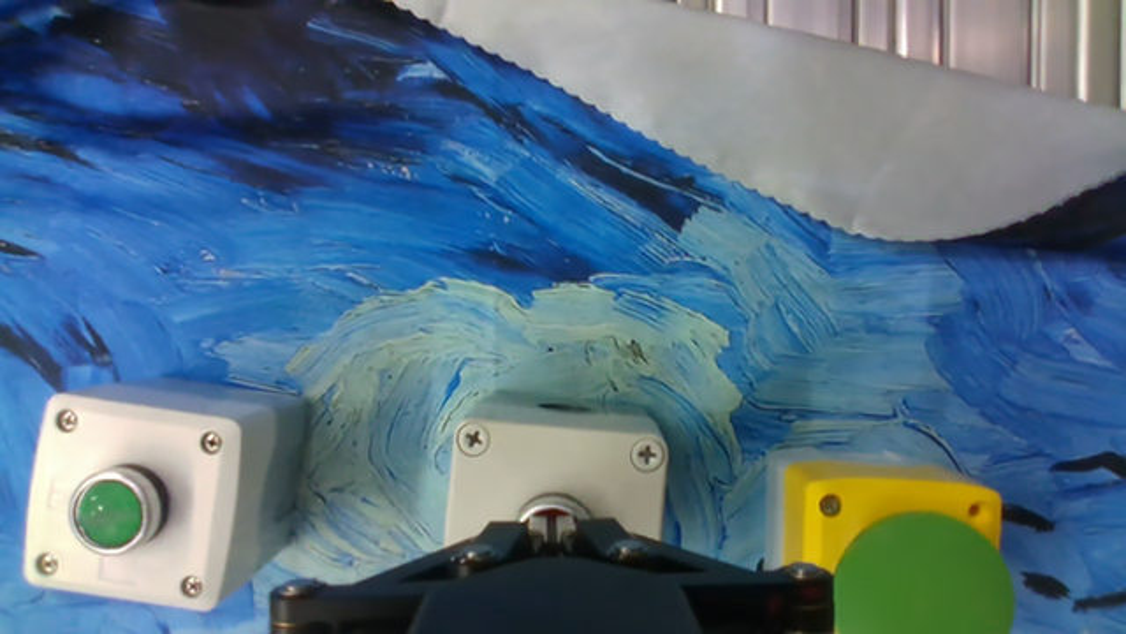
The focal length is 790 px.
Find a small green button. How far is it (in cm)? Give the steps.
Position in the image: (108, 513)
Opposite edges: (86, 491), (133, 538)
Size in the image = sqrt((133 - 86)^2 + (538 - 491)^2) = 66 px
Physical size: about 2.3 cm
Depth = focal length * physical size / size in the image = 790 * 2.3 / 66 = 27.5 cm
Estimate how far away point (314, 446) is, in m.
0.354
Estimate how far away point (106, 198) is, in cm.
35.3
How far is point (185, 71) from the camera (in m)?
0.353
